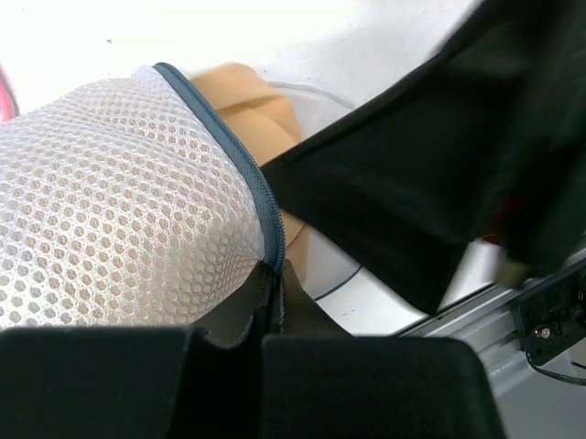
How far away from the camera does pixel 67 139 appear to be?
11.6 centimetres

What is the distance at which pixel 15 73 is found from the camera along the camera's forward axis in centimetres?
22.5

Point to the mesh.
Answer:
(111, 202)

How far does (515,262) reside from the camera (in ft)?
0.317

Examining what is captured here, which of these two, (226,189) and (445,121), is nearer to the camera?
(445,121)

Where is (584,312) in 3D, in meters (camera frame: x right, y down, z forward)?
(0.296, 0.092, 0.358)

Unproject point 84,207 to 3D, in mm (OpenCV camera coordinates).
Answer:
(-63, -5, 109)

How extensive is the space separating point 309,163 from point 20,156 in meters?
0.092

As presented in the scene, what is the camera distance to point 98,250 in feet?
0.351

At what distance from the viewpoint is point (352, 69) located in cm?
29.9

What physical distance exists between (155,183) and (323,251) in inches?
7.45

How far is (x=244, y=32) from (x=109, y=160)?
0.665ft

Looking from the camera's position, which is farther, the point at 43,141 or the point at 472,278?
the point at 472,278

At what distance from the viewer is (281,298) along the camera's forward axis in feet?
0.322

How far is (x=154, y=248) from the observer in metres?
0.111

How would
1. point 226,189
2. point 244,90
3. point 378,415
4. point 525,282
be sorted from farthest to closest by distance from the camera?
point 244,90 → point 226,189 → point 525,282 → point 378,415

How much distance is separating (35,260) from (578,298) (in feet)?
1.469

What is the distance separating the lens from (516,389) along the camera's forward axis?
1.133ft
